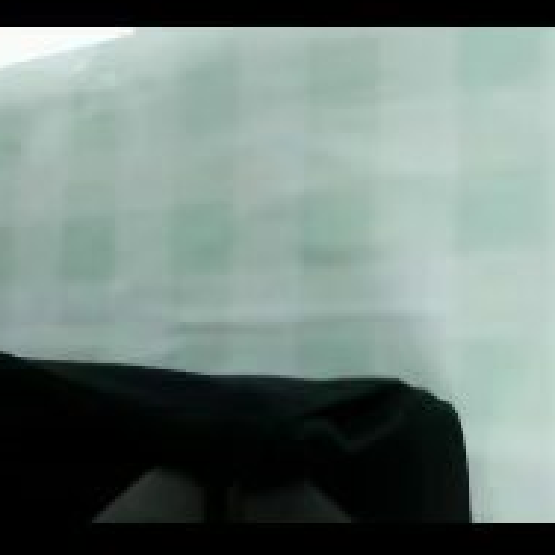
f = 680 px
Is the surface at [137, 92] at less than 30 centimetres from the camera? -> No
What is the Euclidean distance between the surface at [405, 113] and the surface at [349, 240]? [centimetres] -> 7.0 centimetres
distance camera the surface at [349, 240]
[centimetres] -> 35.6 centimetres
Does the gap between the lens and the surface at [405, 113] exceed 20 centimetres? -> Yes
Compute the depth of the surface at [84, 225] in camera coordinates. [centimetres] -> 41.4 centimetres
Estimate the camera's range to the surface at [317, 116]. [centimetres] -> 37.4 centimetres
